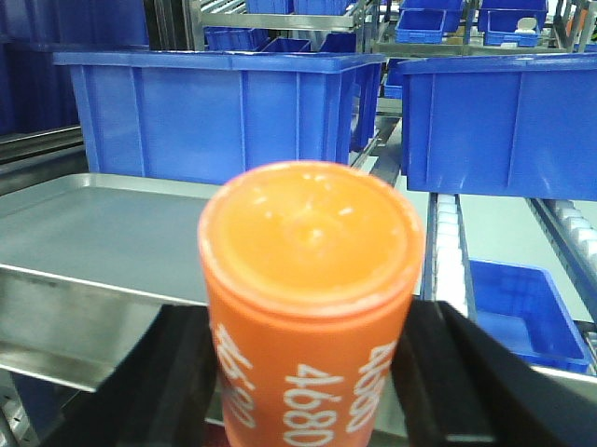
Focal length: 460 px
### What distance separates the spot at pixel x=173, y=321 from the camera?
Around 103 mm.

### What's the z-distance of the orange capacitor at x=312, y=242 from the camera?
That's 89 mm.

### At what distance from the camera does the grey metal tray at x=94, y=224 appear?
471 mm or so.

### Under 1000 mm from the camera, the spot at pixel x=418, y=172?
Yep

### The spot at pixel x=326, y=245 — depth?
It's about 89 mm away.

